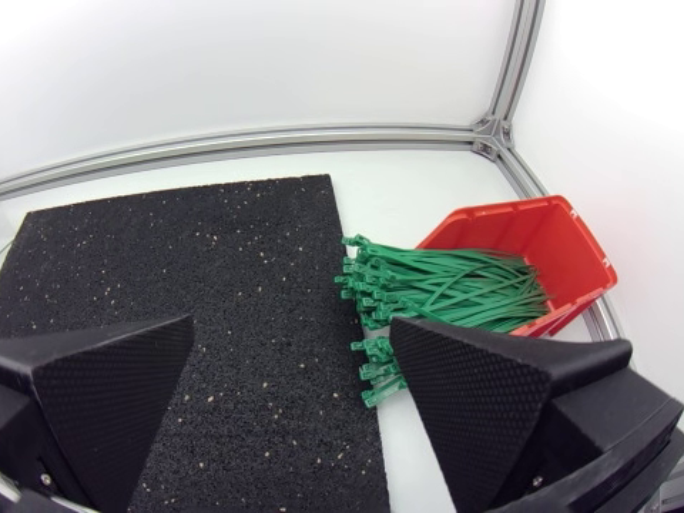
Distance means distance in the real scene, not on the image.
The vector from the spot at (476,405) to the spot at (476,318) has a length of 24.3 cm.
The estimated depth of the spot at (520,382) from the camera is 5.8 cm.
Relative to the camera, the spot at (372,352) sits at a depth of 27.2 cm.
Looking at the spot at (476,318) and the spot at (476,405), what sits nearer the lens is the spot at (476,405).
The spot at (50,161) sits 46.0 cm from the camera.
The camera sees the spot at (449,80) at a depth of 52.3 cm.
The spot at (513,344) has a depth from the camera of 7.1 cm.
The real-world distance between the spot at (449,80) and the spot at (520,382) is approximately 60.8 cm.
